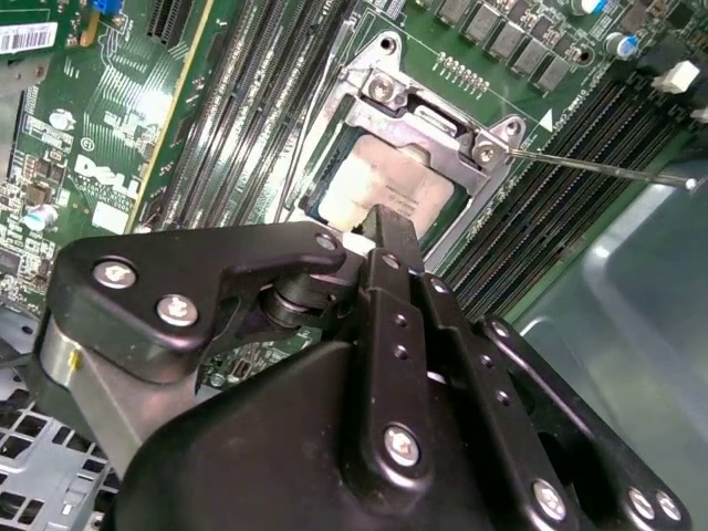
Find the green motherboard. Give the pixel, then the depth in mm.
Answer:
(111, 165), 175 mm

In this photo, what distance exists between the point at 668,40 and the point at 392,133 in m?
0.097

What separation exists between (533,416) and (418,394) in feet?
0.157

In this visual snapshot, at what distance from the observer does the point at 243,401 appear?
0.068 metres

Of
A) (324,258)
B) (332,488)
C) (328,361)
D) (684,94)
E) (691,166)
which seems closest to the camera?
(332,488)

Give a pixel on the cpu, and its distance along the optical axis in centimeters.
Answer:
(376, 183), 17.1 centimeters

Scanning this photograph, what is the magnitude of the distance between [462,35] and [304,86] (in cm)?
5.8

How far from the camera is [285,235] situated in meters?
0.111

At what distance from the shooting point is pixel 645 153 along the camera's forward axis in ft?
0.558

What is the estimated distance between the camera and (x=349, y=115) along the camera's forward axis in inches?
6.25

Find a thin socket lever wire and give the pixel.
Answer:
(603, 168)

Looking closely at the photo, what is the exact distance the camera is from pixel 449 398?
0.092 metres

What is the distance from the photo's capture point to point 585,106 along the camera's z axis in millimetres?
162

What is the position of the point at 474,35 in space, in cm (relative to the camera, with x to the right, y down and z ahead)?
(4.0, -7.5, 14.5)

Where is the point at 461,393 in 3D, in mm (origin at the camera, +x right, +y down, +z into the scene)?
(23, 27, 90)

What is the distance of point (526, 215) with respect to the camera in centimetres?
18.4

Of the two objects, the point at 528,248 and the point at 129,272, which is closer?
the point at 129,272

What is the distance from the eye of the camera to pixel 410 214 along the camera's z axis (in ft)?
0.582

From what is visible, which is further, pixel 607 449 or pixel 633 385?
pixel 633 385

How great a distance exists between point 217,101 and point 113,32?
0.134 ft
